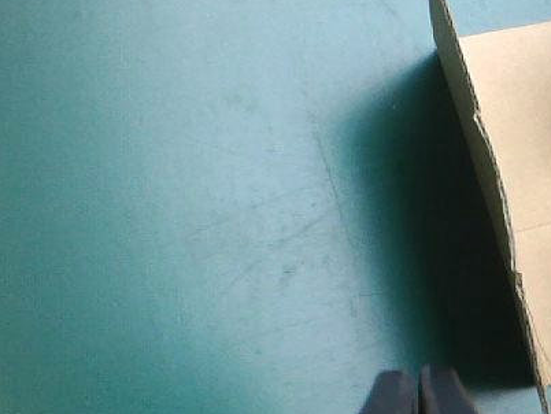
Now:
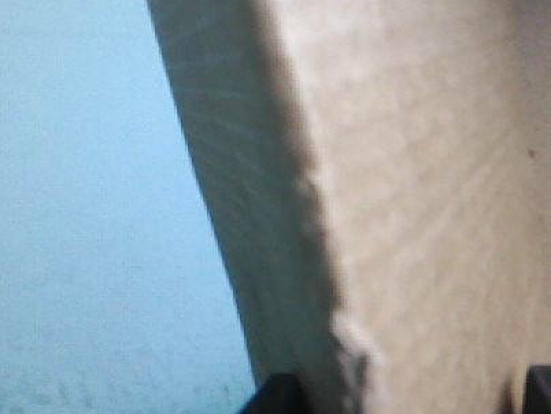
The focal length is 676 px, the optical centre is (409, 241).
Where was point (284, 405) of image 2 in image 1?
on the gripper
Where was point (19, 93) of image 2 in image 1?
out of view
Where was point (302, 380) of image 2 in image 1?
on the gripper
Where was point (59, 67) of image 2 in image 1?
out of view
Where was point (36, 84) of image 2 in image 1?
out of view
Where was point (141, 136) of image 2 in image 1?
out of view
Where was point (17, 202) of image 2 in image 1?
out of view
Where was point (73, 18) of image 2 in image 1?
out of view
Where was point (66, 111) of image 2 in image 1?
out of view
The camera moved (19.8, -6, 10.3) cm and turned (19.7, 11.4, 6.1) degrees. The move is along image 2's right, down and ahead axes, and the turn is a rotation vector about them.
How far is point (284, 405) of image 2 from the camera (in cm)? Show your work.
Match in image 1: it moves with the camera, so can't triangulate
Depth by eye ≈ 10.1 cm
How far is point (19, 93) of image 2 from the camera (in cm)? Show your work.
Match in image 1: out of view, so can't triangulate
Depth by eye ≈ 38.9 cm
